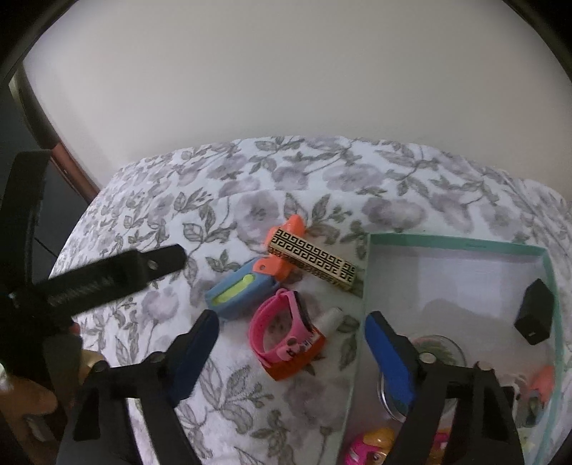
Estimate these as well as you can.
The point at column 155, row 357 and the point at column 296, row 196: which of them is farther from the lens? the point at column 296, row 196
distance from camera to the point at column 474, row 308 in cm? 14.1 centimetres
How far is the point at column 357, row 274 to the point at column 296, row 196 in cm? 11.5 centimetres
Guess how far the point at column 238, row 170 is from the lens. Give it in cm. 32.9 centimetres
